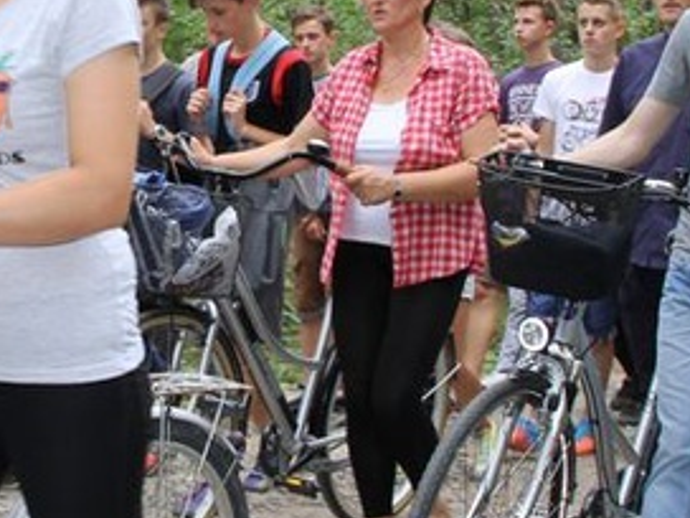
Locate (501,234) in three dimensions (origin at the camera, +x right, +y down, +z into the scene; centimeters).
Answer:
(44, -7, 468)

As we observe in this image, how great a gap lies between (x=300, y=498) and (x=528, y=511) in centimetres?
219

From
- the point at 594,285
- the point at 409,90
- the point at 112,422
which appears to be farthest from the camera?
the point at 409,90

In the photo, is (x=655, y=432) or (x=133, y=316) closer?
(x=133, y=316)

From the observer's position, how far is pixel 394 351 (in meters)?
5.41

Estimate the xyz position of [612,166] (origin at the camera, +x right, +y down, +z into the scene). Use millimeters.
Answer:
(811, -284, 4998)

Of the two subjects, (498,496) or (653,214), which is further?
(653,214)

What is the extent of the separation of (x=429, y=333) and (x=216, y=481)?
147cm

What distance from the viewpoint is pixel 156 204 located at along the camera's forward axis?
521 cm

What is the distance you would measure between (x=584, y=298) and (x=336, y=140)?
134 centimetres

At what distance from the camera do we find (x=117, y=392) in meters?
2.87

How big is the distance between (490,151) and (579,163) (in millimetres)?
500

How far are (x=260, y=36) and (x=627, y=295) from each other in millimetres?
1992

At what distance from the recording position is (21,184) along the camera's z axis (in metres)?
2.65

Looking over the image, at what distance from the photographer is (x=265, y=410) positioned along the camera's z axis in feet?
19.7

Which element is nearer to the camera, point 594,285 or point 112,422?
point 112,422

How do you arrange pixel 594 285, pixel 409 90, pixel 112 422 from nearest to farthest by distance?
pixel 112 422
pixel 594 285
pixel 409 90

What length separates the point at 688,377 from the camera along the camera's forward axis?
4.96 m

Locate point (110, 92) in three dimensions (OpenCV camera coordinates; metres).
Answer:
(-0.40, -0.28, 2.66)

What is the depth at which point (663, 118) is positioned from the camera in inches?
201

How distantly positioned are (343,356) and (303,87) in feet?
5.60

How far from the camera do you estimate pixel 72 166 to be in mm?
2649

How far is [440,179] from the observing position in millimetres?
5283
